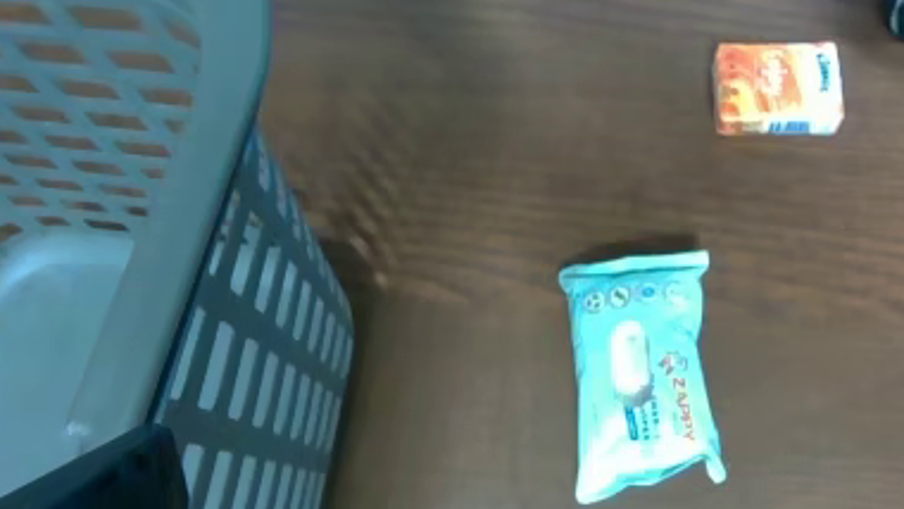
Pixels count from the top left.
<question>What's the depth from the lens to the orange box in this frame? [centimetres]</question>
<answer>~47.6 cm.</answer>
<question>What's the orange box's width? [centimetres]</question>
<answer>~7.6 cm.</answer>
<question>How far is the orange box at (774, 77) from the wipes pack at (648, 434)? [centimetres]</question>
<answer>~23.0 cm.</answer>
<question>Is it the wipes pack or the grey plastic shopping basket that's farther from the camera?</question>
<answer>The grey plastic shopping basket.</answer>
